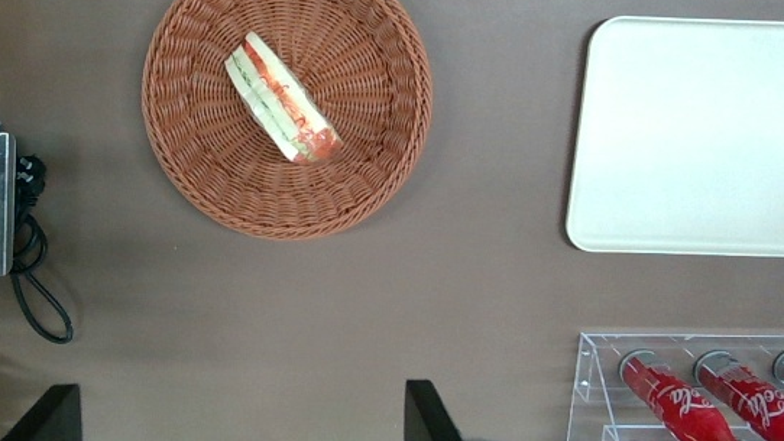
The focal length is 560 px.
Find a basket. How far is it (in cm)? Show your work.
Position in the image: (344, 36)
Opposite edges: (146, 129), (426, 59)
Apparent size = √((426 - 146)² + (129 - 59)²) = 289 px
True size ≈ 29.0 cm
Depth = focal length · true size / apparent size = 560 · 29.0 / 289 = 56.2 cm
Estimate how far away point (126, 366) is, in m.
0.69
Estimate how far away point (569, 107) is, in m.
0.62
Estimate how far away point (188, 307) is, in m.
0.67
